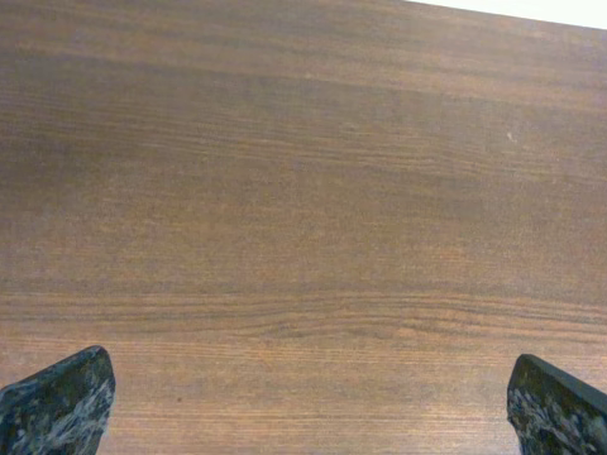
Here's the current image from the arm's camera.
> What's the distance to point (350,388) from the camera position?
About 33.5 centimetres
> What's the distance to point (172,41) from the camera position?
About 45.2 centimetres
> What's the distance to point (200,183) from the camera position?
About 39.1 centimetres
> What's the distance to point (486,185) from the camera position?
About 42.7 centimetres
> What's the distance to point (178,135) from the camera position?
About 40.8 centimetres
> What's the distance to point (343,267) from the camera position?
About 37.5 centimetres
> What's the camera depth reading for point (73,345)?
About 32.5 centimetres
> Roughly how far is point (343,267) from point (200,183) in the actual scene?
About 15.5 centimetres
